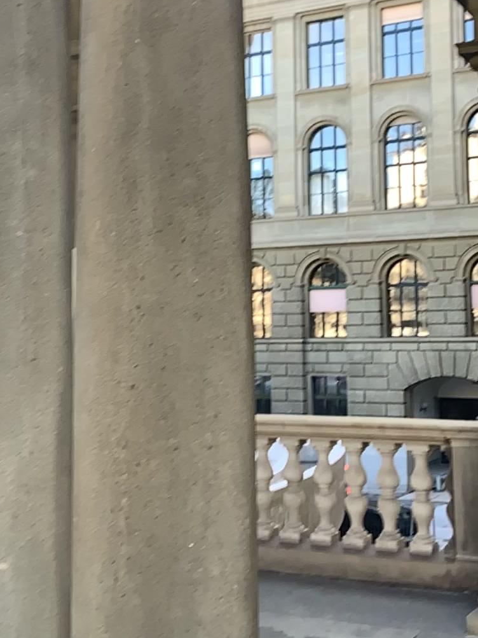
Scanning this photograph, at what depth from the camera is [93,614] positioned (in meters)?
2.05

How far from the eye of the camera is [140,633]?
2.15m

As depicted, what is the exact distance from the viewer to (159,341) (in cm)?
216

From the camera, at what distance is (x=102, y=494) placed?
83.0 inches

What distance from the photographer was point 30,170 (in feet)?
5.65

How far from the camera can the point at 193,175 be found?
2.20 metres

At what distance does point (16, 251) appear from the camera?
1664mm

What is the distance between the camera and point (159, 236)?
216 centimetres

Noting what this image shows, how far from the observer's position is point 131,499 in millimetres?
2133

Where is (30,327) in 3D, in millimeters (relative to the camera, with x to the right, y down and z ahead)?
(-347, 13, 1709)
